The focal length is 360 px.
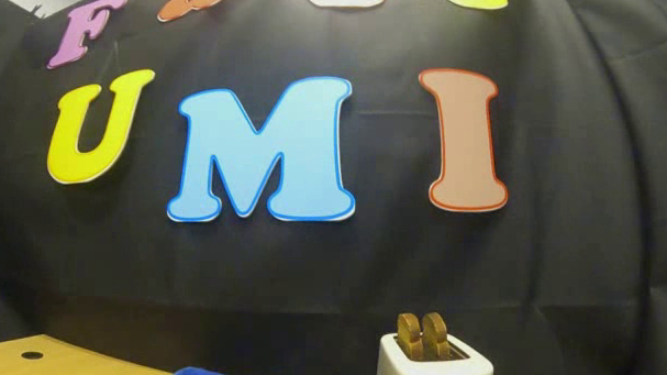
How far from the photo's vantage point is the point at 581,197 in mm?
557

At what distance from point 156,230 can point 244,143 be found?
0.845ft

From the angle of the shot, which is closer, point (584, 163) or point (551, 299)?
point (551, 299)

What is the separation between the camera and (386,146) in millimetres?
630

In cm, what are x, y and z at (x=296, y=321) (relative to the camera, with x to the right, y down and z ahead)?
(-6.2, 26.2, 56.6)

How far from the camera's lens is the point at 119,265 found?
60.7cm

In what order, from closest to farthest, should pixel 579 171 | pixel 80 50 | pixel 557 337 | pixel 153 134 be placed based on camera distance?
pixel 557 337 < pixel 579 171 < pixel 153 134 < pixel 80 50

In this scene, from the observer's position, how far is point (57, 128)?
0.678m

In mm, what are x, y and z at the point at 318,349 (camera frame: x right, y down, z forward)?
(-21, 318, 555)

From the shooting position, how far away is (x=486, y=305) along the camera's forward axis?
0.558 m

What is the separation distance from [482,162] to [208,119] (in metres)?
0.540

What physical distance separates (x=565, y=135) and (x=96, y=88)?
1.068m

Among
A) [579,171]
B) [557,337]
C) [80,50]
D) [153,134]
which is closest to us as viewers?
[557,337]

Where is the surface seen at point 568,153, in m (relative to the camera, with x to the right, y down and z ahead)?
(0.475, -0.099, 0.596)

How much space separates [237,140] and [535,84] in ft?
2.125

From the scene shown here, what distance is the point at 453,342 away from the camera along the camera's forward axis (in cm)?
46.4

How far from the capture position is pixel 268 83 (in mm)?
690

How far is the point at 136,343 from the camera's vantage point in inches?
22.77

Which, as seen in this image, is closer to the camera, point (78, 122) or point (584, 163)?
point (584, 163)

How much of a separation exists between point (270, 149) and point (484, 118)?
0.417m

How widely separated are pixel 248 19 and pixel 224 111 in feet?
1.038

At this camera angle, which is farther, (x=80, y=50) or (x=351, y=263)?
(x=80, y=50)

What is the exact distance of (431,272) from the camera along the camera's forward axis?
58.0cm
